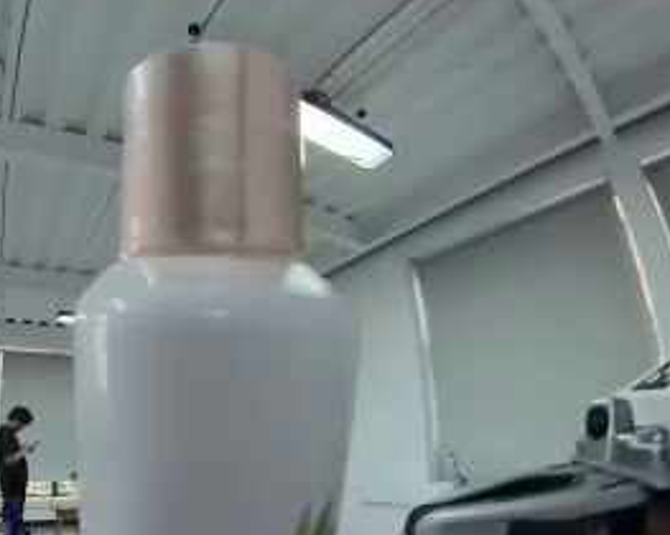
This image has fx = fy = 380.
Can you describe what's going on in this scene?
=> A pale container with a shiny pinkish top looms close to the camera inside a large room with a ridged ceiling. Behind it are big covered windows, a lit ceiling lamp, some machinery at the lower right, and a person in dark clothes standing far off at the left.
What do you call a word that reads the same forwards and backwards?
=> It's called a palindrome.
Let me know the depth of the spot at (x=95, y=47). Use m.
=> 1.54 m
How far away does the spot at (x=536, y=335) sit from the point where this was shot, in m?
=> 2.82 m
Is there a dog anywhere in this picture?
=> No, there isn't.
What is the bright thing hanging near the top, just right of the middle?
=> It's a long ceiling light that is switched on.
